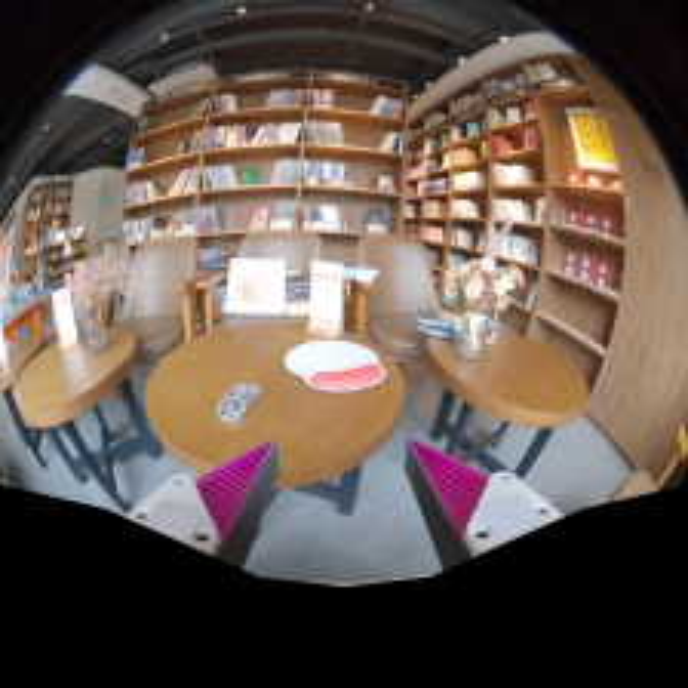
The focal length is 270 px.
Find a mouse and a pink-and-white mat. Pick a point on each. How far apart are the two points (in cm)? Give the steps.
Mouse: at (238, 400), depth ≈ 46.5 cm
Pink-and-white mat: at (336, 367), depth ≈ 64.8 cm
Difference across the image ≈ 18.4 cm
Depth difference = 64.8 - 46.5 = 18.3 cm
Distance = √(difference across the image² + depth difference²) = √(18.4² + 18.3²) = 26.0 cm
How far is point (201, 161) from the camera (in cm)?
158.6
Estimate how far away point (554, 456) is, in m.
0.94
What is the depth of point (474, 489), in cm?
9.2
